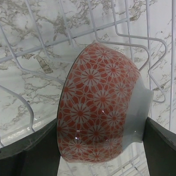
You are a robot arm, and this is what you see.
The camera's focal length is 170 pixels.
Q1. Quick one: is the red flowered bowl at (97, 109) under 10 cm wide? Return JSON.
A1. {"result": true}

